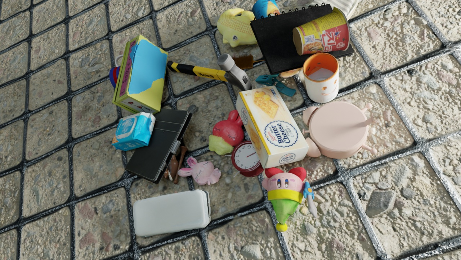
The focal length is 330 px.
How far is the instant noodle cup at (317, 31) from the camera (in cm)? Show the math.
Endpoints: (292, 31), (349, 31)
Real span ≈ 13.7 cm
Span in the image = 349 - 292 = 57 px
Depth = focal length * real span / span in the image = 330 * 13.7 / 57 = 79.3 cm
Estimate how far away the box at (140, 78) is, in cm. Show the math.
Endpoints: (148, 39), (131, 112)
Real span ≈ 22.4 cm
Span in the image = sqrt((148 - 131)^2 + (112 - 39)^2) = 75 px
Depth = focal length * real span / span in the image = 330 * 22.4 / 75 = 98.6 cm
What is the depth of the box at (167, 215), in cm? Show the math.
Endpoints: (133, 218), (210, 206)
Real span ≈ 19.5 cm
Span in the image = sqrt((210 - 133)^2 + (218 - 206)^2) = 78 px
Depth = focal length * real span / span in the image = 330 * 19.5 / 78 = 82.5 cm
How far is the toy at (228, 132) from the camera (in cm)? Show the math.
Endpoints: (241, 118), (209, 149)
Real span ≈ 11.7 cm
Span in the image = sqrt((241 - 209)^2 + (149 - 118)^2) = 45 px
Depth = focal length * real span / span in the image = 330 * 11.7 / 45 = 85.8 cm
